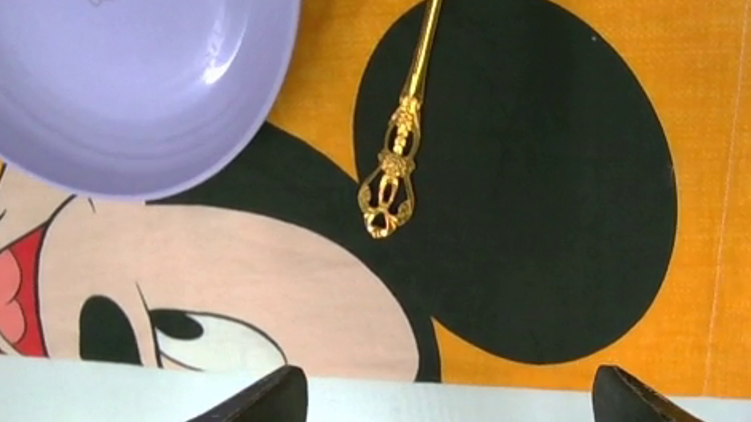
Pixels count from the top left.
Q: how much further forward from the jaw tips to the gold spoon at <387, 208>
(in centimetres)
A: 12.8 cm
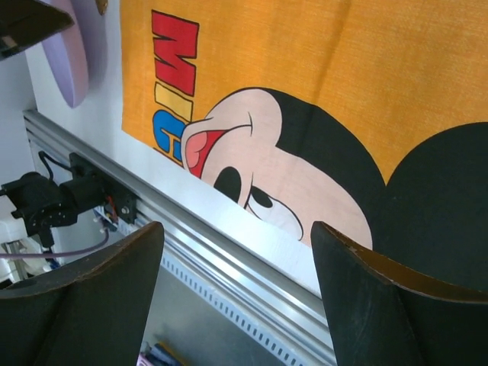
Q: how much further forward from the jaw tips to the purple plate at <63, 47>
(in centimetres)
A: 28.0 cm
